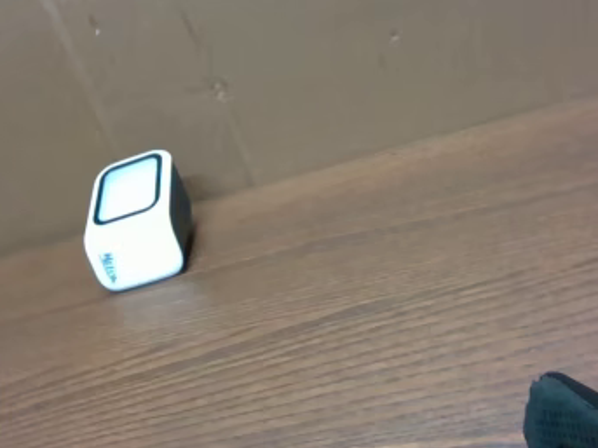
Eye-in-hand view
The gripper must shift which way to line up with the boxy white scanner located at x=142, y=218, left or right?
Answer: Left.
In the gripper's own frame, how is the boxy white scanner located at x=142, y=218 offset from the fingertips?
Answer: 11.1 centimeters to the left, 17.0 centimeters down, 39.5 centimeters forward.
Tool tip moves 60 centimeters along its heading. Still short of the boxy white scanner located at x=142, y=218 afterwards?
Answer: No.
